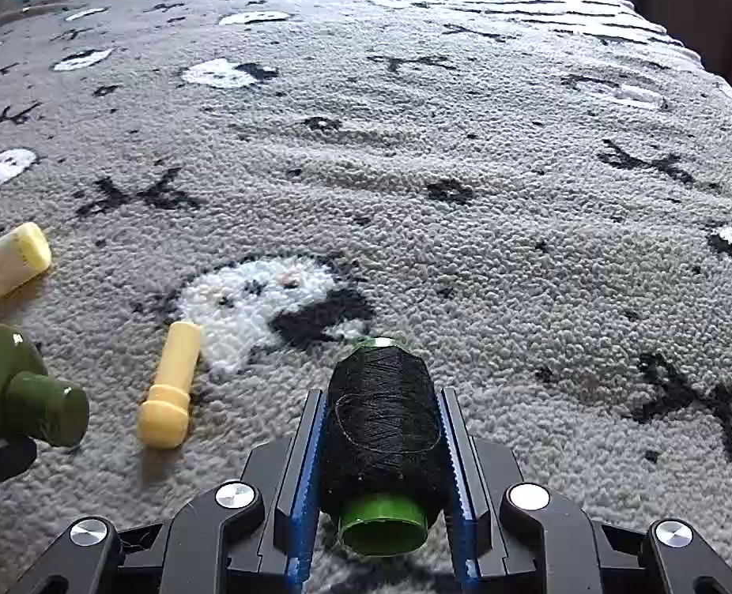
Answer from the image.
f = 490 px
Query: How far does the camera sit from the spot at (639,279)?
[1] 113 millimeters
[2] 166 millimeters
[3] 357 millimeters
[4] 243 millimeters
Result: 4
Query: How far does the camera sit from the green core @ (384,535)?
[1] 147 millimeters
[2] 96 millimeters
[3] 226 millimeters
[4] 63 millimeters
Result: 2
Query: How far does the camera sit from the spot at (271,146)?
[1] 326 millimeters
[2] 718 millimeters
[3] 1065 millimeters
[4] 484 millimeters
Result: 1
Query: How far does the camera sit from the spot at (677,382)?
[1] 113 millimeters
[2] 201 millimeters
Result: 2
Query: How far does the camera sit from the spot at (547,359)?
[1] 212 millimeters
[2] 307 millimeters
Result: 1
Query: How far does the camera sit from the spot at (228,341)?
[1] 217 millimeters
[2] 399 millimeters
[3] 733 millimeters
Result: 1
